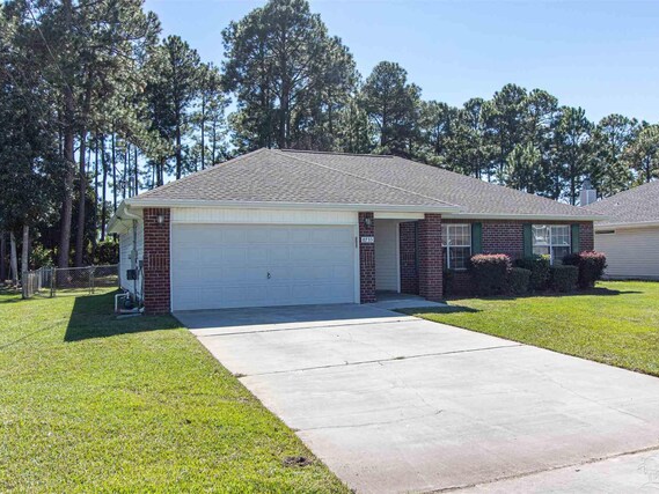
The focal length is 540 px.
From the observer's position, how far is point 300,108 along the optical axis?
37.4 m

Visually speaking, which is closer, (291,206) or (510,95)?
(291,206)

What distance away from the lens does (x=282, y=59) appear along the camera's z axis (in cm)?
3579

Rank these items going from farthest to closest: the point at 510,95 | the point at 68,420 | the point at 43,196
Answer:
1. the point at 510,95
2. the point at 43,196
3. the point at 68,420

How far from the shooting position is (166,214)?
1196 centimetres

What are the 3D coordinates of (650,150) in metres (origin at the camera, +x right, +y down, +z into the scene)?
(27.98, -8.39, 46.66)

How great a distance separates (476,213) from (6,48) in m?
23.6

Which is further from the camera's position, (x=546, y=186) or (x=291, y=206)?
(x=546, y=186)

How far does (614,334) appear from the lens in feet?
29.0

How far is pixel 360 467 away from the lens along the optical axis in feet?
12.7

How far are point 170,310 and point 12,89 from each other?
2029 cm

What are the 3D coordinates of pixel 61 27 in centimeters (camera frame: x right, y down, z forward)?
(-1293, -1063, 2593)

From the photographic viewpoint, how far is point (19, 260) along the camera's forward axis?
32.9m

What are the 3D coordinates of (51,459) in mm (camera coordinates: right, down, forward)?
(-1992, 1527, 3846)

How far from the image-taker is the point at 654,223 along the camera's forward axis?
71.9 feet

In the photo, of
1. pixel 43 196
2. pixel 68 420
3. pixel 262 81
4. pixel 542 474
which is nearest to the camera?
pixel 542 474

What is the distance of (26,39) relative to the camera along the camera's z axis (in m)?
25.5

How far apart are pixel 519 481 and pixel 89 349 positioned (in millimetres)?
6410

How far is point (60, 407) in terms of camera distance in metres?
5.03

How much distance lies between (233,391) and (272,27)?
33.6m

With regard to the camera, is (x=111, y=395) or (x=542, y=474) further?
(x=111, y=395)

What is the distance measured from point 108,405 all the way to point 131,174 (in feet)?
142

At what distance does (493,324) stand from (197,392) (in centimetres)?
630
